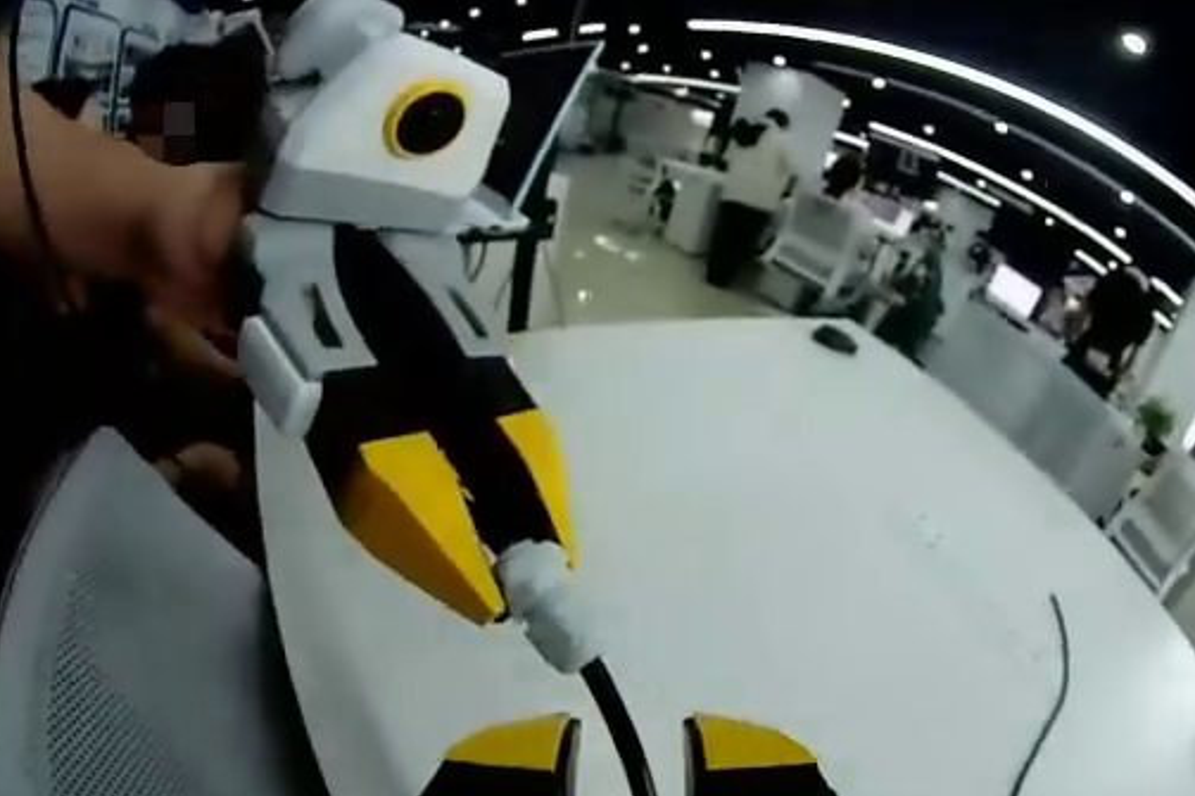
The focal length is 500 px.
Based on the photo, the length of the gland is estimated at 1.3 in.
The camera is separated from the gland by 4.3 in.
